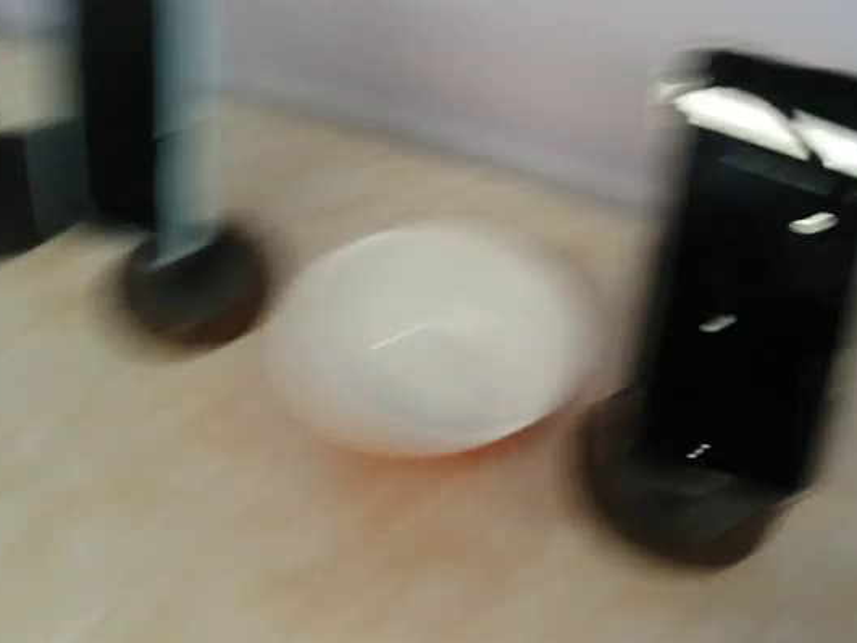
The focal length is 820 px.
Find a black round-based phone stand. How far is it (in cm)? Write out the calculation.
Location: (204, 299)
Edge pixels: (121, 301), (270, 279)
Apparent span = sqrt((270 - 121)^2 + (301 - 279)^2) = 151 px
Physical span: about 7.7 cm
Distance = focal length * physical span / apparent span = 820 * 7.7 / 151 = 41.8 cm
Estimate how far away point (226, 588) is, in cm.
31.5
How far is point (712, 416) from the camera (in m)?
0.281
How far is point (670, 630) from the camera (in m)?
0.315
